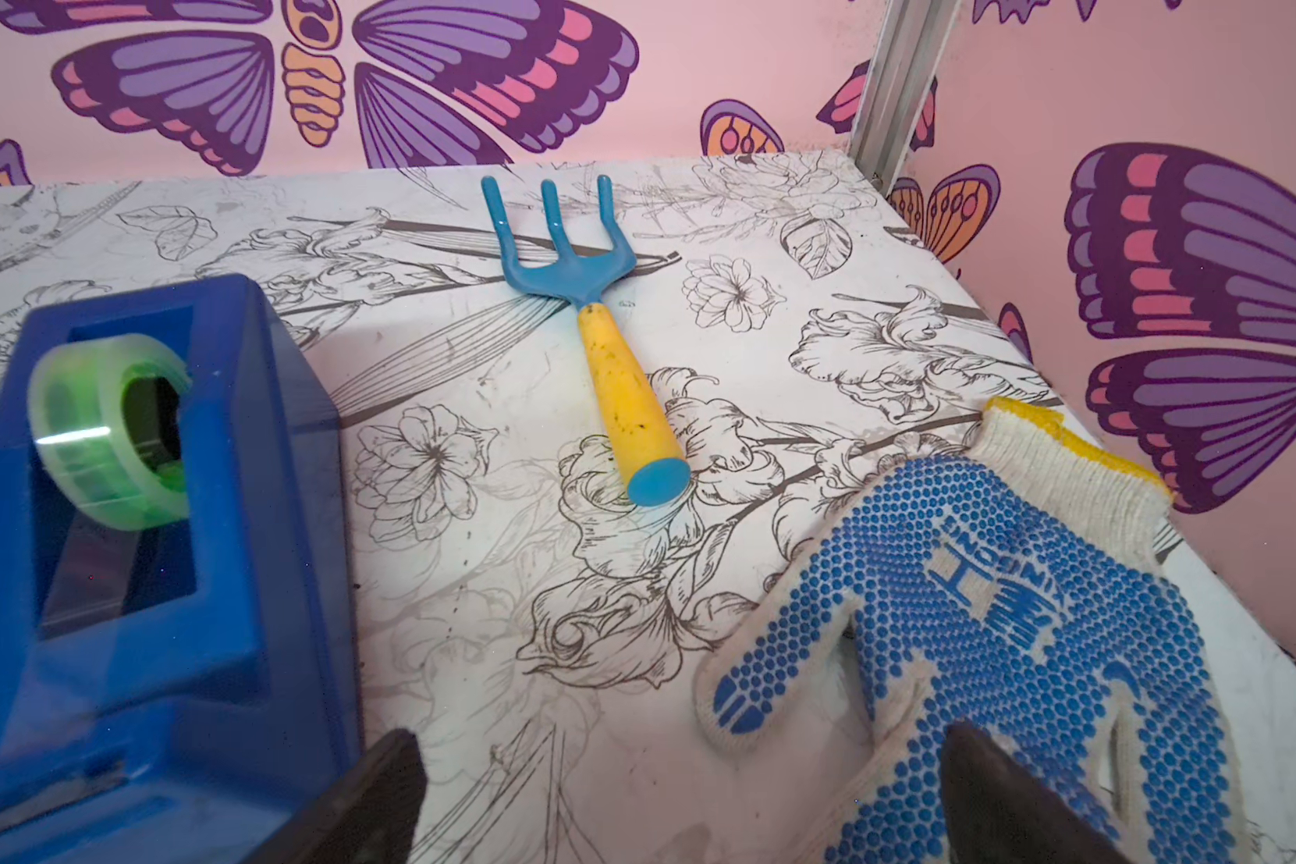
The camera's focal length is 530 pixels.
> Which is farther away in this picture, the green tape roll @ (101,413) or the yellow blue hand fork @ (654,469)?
the yellow blue hand fork
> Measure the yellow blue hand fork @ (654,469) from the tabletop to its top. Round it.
2 cm
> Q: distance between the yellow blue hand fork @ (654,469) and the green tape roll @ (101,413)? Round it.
14 cm
